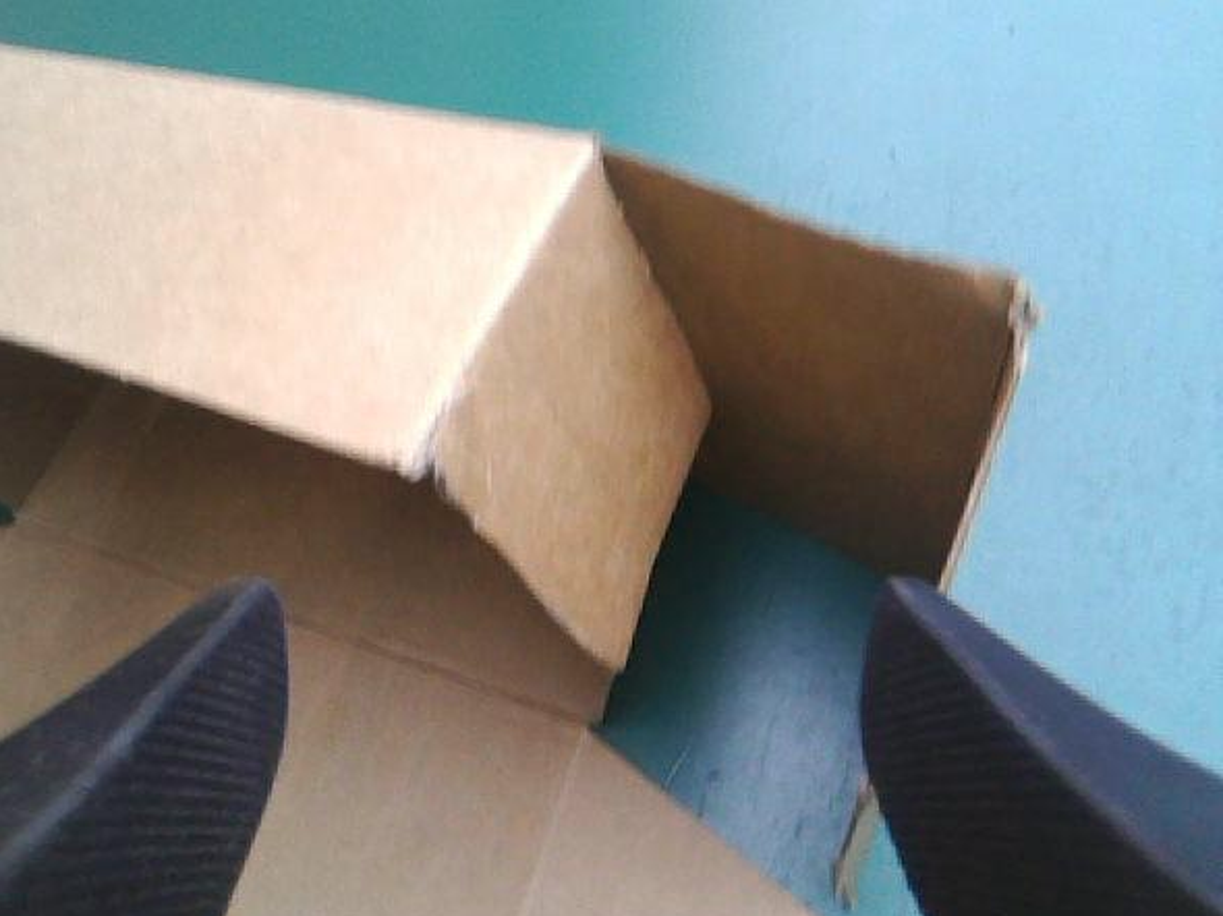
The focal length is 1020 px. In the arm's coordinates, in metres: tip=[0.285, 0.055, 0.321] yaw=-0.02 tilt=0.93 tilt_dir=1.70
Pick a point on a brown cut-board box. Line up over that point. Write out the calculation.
Brown cut-board box: at (202, 430)
Spot straight below the gripper: (700, 884)
Offset right in the image ≈ -0.211 m
Offset up in the image ≈ 0.182 m
Image right, in the arm's axes = (cos(yaw), sin(yaw)) = (cos(-0.02), sin(-0.02)) = (1.000, -0.020)
Image up, in the arm's axes = (-sin(yaw), cos(yaw)) = (0.020, 1.000)
Move = offset right · image right + offset up · image up = -0.211 · (1.000, -0.020) + 0.182 · (0.020, 1.000) = (-0.207, 0.186) m
New position = tip + move = (0.285, 0.055) + (-0.207, 0.186) = (0.078, 0.241) m
Distance to move = √((-0.207)² + 0.186²) = 0.278 m
Lined up before the move (within 0.02 m)? 0.278 ≥ 0.02, so no
